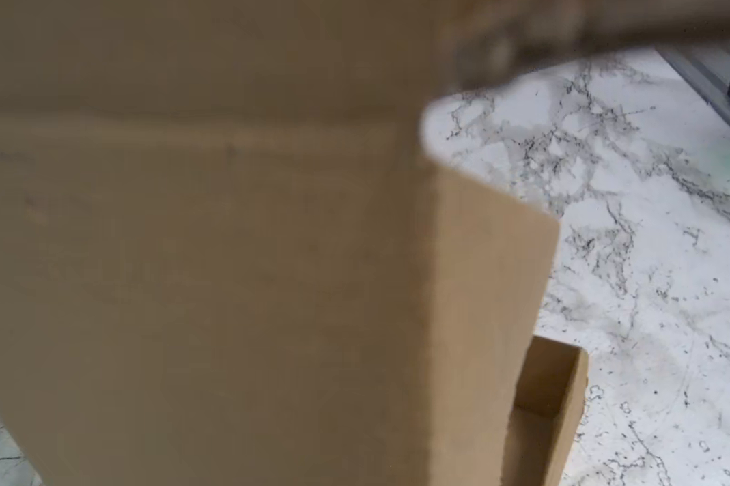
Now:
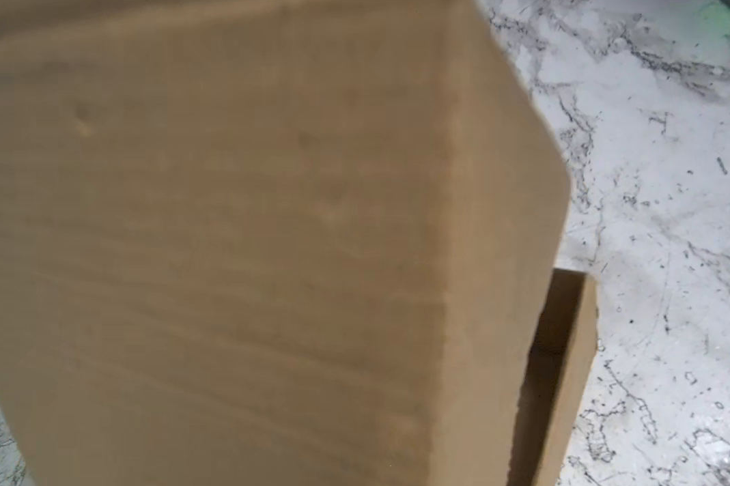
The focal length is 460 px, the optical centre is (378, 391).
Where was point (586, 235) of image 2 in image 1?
[622, 316]
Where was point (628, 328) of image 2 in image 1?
[652, 397]
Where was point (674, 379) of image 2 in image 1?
[689, 445]
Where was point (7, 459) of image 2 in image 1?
hidden
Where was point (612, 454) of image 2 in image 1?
out of view
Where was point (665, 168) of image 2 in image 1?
[694, 273]
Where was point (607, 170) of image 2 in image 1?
[643, 267]
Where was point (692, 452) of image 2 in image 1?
out of view
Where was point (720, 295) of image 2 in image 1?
out of view
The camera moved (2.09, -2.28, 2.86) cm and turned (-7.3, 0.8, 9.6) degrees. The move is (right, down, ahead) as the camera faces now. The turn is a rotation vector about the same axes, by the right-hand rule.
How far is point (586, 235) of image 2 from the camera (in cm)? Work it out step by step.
In image 1: (622, 316)
Lens distortion: small, but non-square pixels can throw off triangulation
Estimated depth ≈ 22.5 cm
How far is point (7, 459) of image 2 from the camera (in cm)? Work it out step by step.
In image 1: hidden, so can't triangulate
Estimated depth ≈ 28.3 cm
